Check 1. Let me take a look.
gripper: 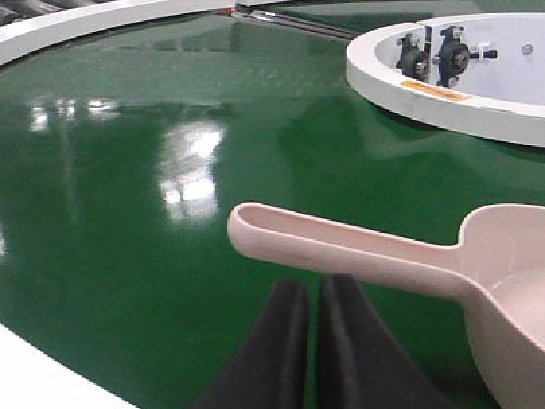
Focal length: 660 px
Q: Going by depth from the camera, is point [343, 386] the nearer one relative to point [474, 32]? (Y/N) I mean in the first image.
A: Y
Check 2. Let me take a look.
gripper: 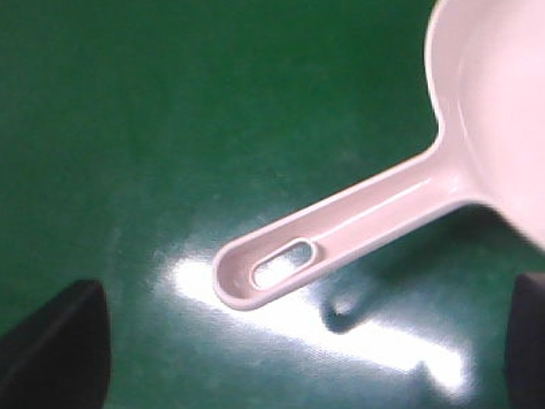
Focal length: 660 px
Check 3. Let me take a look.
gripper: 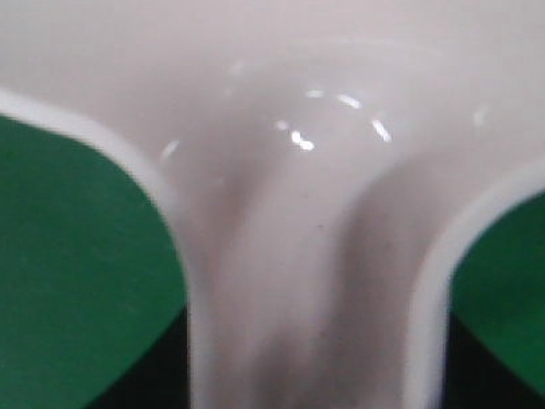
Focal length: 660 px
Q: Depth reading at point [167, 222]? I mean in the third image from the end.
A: Around 52.9 cm
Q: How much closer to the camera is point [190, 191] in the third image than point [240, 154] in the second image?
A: 29.2 cm
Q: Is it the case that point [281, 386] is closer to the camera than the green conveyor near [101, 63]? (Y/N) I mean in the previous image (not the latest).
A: Y
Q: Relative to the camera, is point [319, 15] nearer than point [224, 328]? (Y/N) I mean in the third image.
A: N
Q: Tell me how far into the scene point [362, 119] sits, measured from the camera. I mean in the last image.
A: Around 11.5 cm
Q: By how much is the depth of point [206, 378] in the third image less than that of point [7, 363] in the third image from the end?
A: 22.9 cm
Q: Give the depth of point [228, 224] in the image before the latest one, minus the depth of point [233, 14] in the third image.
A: 27.8 cm
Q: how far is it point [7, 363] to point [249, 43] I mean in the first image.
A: Around 86.7 cm
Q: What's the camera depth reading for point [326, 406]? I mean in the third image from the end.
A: Around 10.5 cm
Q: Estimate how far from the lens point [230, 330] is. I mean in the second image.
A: Around 38.2 cm
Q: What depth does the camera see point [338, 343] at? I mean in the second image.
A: Around 36.2 cm
